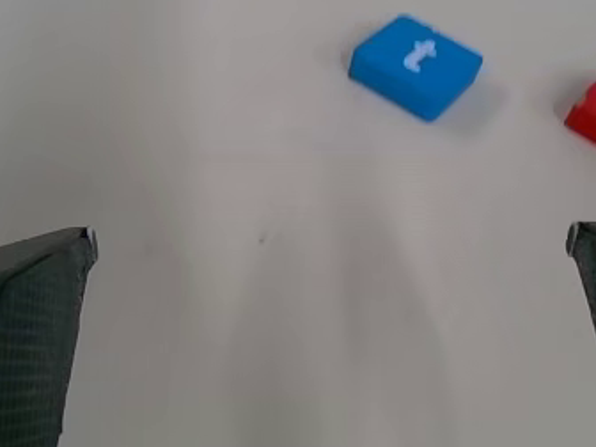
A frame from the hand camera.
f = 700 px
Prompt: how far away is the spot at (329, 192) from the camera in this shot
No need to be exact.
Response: Roughly 18 cm.

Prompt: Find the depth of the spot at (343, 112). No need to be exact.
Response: Roughly 20 cm.

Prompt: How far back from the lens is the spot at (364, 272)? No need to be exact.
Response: Roughly 16 cm.

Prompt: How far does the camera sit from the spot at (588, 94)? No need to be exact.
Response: Roughly 20 cm.

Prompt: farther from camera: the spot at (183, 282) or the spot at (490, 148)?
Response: The spot at (490, 148).

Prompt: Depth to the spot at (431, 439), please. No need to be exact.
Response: Roughly 14 cm.

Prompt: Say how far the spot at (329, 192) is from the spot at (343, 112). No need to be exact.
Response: Roughly 3 cm.

